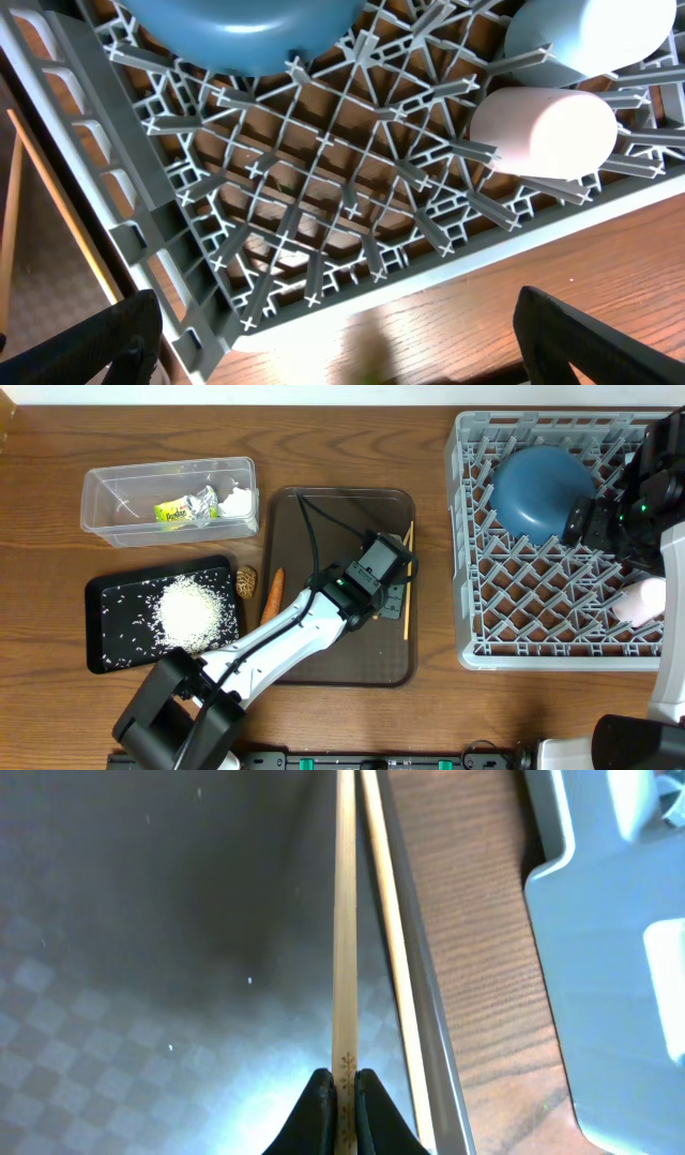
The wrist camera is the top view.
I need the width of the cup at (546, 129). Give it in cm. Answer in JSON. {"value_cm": 6.0}
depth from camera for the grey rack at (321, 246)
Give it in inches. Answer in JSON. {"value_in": 13.4}
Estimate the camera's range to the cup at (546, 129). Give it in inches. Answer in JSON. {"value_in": 8.7}
